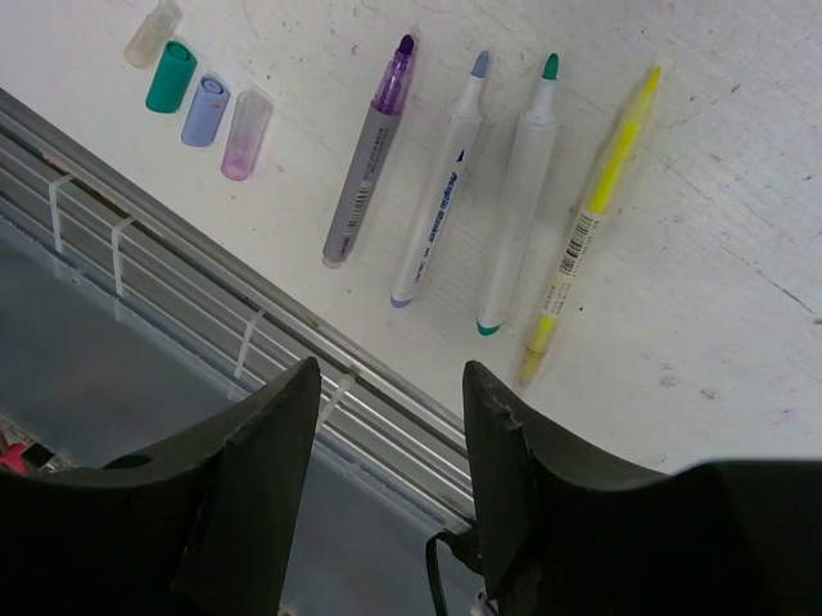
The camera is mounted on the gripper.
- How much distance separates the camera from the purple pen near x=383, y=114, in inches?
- 7.0 inches
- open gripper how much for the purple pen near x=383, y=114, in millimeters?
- 12 millimeters
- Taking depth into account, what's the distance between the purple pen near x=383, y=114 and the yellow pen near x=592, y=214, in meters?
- 0.081 meters
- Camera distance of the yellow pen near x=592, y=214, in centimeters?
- 16.9 centimeters
